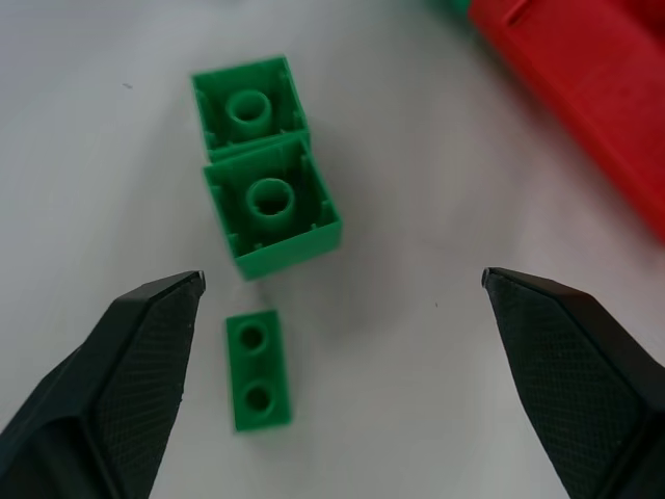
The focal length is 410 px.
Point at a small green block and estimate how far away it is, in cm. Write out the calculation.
Location: (264, 181)
Endpoints: (253, 151), (296, 262)
Size in the image = sqrt((296 - 253)^2 + (262 - 151)^2) = 119 px
Actual size: about 3.7 cm
Distance = focal length * actual size / size in the image = 410 * 3.7 / 119 = 12.7 cm
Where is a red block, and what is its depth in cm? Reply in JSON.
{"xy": [615, 93], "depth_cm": 12.2}
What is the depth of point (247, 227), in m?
0.131
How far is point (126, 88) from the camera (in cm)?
16.3
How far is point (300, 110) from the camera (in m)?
0.132
